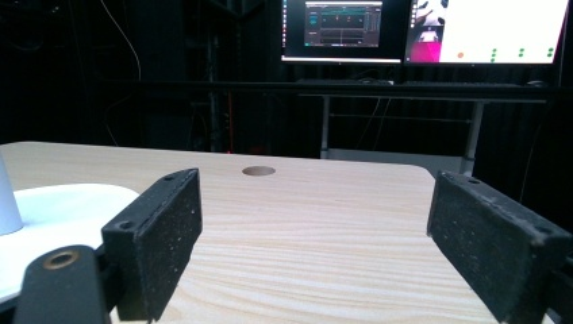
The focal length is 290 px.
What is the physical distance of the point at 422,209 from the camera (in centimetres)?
31.8

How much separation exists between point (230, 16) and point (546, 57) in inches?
64.24

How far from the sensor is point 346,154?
177.6cm

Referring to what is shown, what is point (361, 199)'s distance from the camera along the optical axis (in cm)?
34.6

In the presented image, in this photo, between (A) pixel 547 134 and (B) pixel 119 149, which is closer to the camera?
(B) pixel 119 149

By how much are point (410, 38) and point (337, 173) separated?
1.30m

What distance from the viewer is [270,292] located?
0.637 feet

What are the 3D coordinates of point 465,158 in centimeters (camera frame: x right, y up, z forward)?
(95.0, 1.6, 154.6)

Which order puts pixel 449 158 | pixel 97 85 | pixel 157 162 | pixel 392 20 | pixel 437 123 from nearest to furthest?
1. pixel 157 162
2. pixel 97 85
3. pixel 392 20
4. pixel 449 158
5. pixel 437 123

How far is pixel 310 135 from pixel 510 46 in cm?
114.3

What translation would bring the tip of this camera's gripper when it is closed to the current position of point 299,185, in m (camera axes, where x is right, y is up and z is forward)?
(0.009, -0.025, 0.274)

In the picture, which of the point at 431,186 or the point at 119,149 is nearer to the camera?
the point at 431,186

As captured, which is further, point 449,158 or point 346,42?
point 449,158

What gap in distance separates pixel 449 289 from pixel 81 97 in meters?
1.32

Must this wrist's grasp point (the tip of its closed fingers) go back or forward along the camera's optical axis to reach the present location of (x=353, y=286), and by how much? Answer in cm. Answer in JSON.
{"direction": "forward", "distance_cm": 8.7}

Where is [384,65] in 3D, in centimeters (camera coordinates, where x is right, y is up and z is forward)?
(51.4, 50.3, 152.9)

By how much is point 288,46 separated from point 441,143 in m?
1.17

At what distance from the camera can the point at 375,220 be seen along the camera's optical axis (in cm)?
29.4

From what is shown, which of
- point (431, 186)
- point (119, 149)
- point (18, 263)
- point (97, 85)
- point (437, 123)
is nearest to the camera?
point (18, 263)

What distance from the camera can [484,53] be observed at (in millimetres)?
1408

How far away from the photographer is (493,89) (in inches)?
38.87

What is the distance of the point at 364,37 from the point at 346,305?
151.1cm

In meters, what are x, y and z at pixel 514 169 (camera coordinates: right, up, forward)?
(1.471, -0.050, 1.878)

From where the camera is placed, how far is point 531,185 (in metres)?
1.82

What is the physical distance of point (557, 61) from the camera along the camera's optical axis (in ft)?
4.48

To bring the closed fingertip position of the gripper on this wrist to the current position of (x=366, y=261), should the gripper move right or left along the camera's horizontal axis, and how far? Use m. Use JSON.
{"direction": "right", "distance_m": 0.054}

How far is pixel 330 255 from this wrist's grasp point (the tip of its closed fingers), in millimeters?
143
